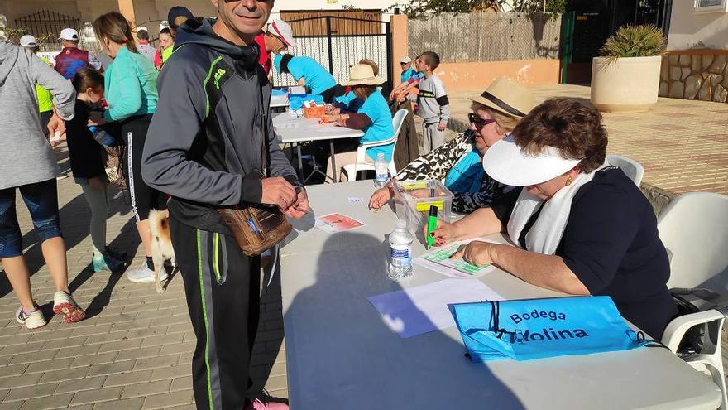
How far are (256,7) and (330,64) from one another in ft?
41.8

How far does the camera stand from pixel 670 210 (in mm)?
2133

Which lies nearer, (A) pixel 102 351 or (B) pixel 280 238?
(B) pixel 280 238

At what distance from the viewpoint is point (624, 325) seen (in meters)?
1.40

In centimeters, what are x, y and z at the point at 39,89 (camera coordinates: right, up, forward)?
(-442, 158, 653)

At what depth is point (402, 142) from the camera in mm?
5426

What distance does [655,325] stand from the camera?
1.75 m

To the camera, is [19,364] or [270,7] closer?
[270,7]

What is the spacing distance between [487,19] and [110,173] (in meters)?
13.6

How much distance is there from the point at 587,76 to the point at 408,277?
16.4m

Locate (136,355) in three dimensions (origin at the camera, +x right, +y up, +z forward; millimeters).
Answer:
(-1415, -935, 2977)

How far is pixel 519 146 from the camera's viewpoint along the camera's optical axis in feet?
5.80

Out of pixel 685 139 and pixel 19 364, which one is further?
pixel 685 139

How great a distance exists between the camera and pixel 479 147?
2.80 m

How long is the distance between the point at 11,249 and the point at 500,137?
307 centimetres

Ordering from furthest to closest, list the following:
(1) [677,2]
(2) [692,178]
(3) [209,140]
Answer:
1. (1) [677,2]
2. (2) [692,178]
3. (3) [209,140]

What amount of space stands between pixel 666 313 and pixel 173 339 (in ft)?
9.13

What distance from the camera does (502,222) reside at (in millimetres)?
2262

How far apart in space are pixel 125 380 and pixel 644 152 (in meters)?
6.09

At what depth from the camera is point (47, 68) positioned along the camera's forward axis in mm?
2994

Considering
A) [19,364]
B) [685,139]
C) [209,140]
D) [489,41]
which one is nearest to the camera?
[209,140]

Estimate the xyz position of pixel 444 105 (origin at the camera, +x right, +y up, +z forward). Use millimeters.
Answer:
(1162, 1430, 6910)

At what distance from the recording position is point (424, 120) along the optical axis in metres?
7.36
